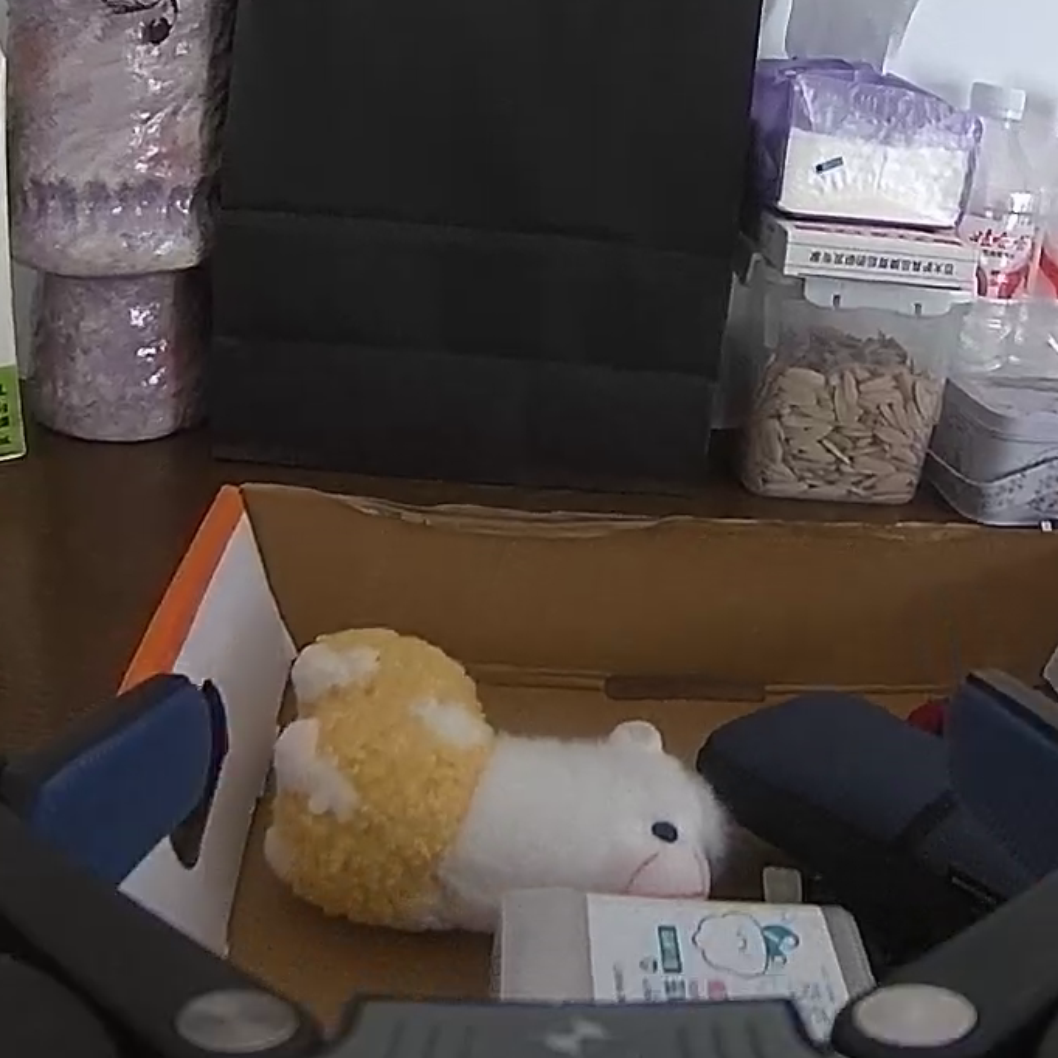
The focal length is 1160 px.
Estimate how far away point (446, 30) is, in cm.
53.1
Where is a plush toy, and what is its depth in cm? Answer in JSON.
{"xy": [410, 815], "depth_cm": 26.3}
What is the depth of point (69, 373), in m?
0.57
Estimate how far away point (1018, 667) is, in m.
0.42
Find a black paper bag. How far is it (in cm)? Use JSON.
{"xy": [495, 38], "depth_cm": 53.2}
